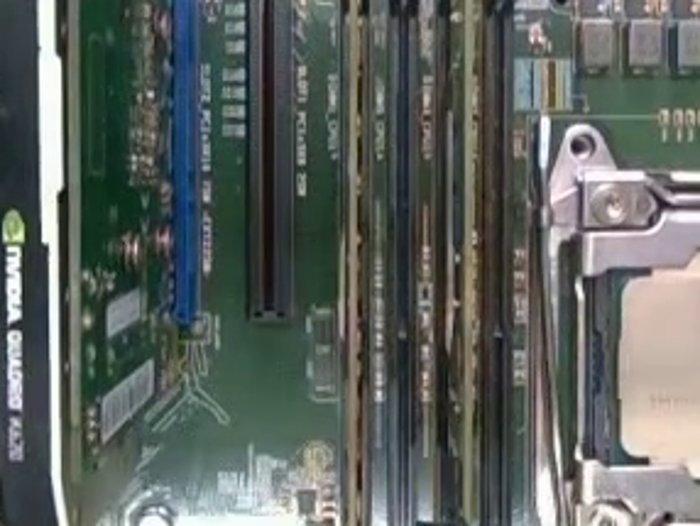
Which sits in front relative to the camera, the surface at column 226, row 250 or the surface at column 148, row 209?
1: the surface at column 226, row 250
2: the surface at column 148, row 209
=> 2
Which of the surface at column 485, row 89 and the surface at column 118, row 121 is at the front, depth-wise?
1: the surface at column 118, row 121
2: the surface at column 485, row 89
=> 1
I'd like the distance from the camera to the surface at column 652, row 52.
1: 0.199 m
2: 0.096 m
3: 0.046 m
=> 1
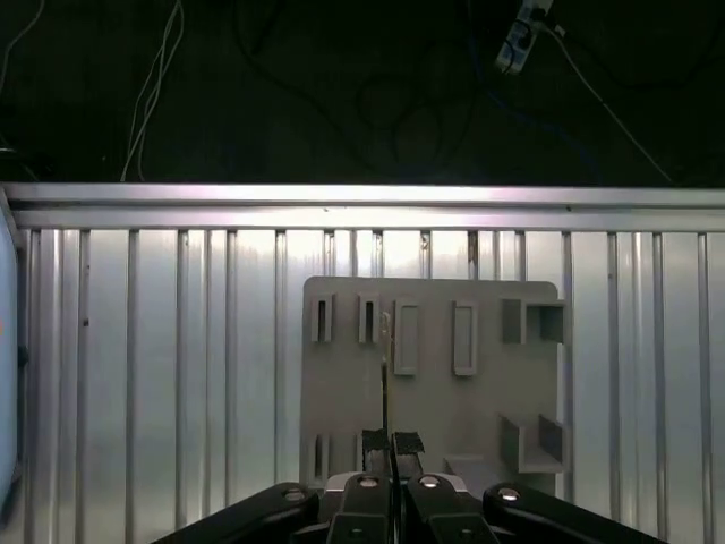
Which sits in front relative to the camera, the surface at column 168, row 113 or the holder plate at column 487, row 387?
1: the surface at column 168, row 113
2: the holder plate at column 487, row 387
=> 2
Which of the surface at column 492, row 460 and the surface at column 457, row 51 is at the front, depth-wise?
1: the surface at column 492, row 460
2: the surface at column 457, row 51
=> 1
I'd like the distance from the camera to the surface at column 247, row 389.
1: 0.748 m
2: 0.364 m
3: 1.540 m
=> 2
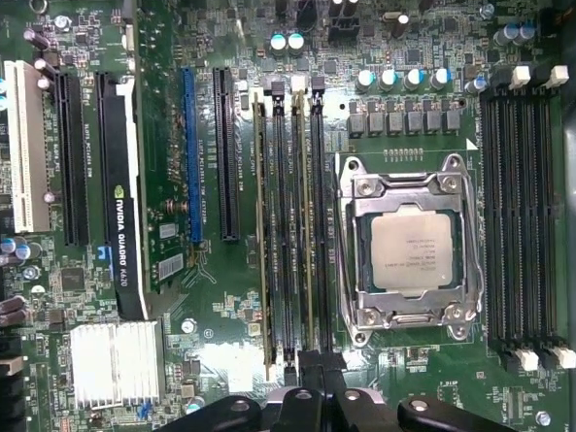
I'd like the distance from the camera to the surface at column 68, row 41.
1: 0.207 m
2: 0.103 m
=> 1
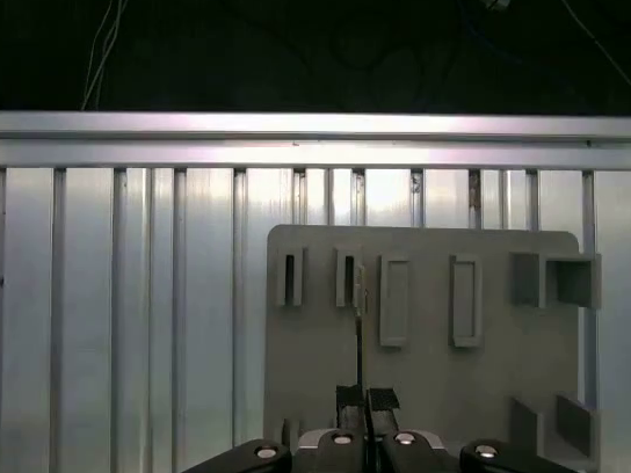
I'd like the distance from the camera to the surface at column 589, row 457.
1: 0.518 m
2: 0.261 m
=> 2
